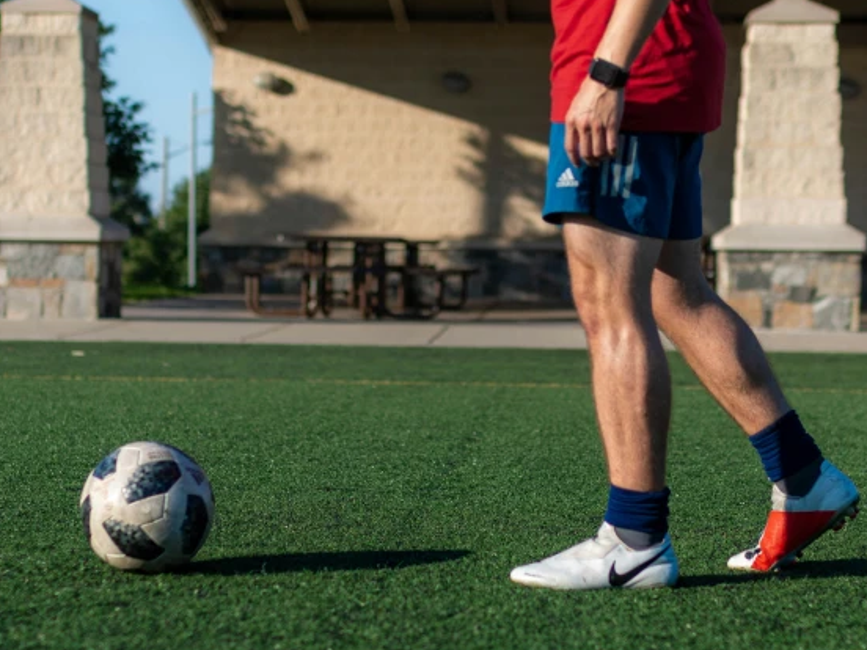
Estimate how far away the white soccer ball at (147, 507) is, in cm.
284.4
